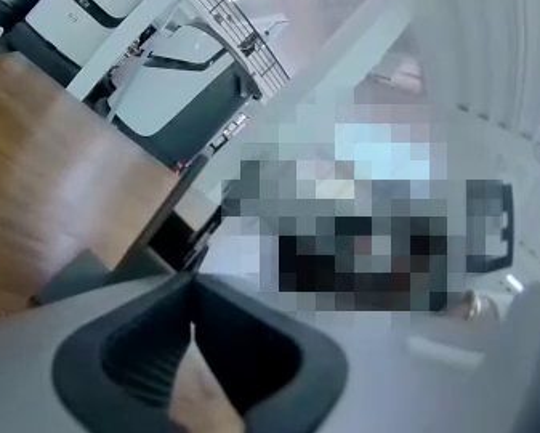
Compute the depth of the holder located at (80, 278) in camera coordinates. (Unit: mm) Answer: 168mm.
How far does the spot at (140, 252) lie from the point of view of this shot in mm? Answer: 123mm.
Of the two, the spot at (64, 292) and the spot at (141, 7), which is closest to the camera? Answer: The spot at (64, 292).
